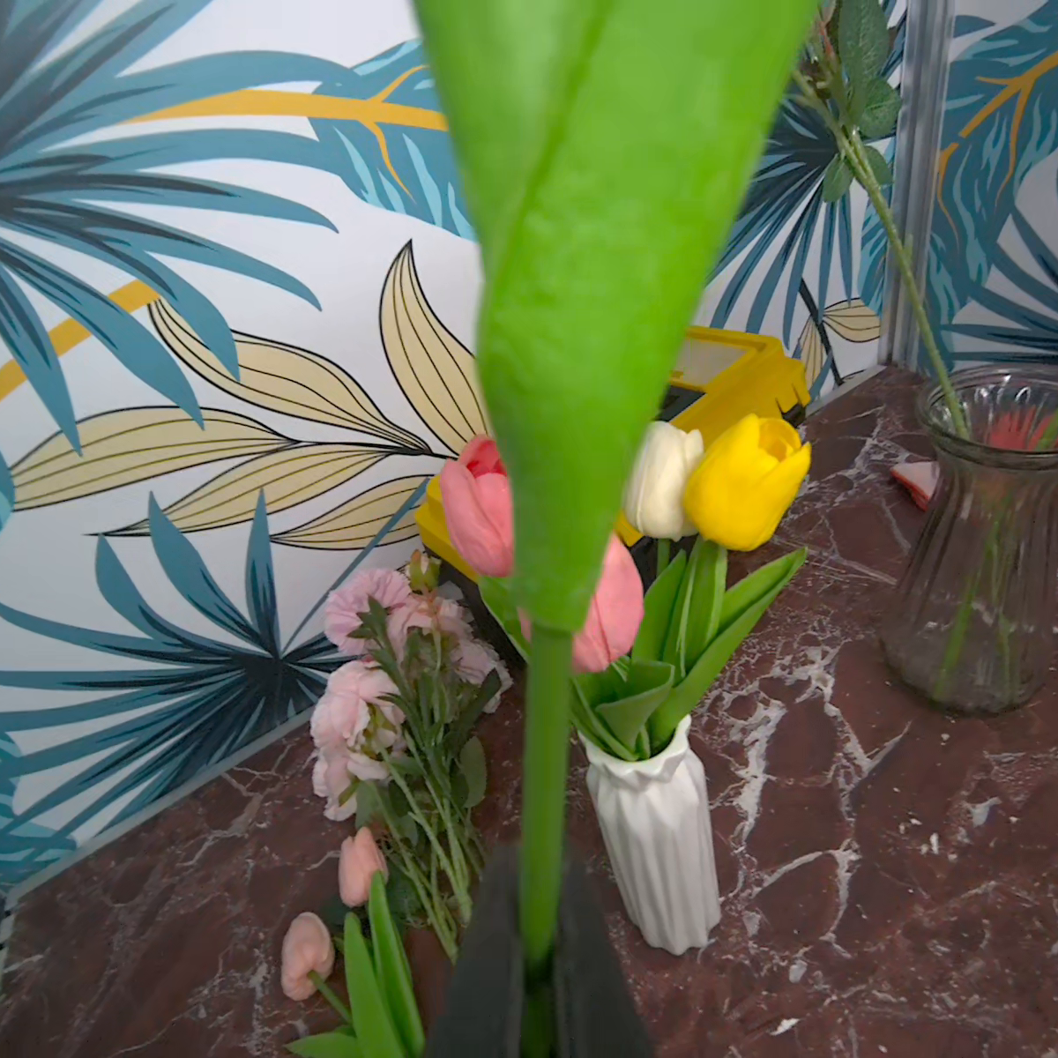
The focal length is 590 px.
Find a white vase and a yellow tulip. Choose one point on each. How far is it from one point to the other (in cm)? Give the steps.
White vase: pixel (650, 795), depth ≈ 28.0 cm
Yellow tulip: pixel (743, 482), depth ≈ 19.7 cm
Gap in the image plane ≈ 13.4 cm
Depth gap = 28.0 − 19.7 = 8.3 cm
Total distance = √(gap in the image plane² + depth gap²) = √(13.4² + 8.3²) = 15.8 cm
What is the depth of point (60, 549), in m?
0.47
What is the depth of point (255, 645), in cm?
57.7
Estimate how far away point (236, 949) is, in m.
0.44
